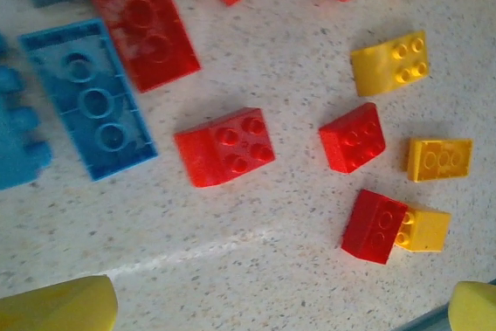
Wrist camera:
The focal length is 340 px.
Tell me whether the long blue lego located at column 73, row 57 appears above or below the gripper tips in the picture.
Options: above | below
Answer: above
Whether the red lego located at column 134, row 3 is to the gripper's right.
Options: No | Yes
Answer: No
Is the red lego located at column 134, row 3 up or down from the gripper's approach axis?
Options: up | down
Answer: up
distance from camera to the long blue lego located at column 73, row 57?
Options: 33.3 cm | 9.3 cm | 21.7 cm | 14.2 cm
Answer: 14.2 cm
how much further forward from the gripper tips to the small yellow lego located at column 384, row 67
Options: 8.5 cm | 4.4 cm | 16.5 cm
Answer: 16.5 cm
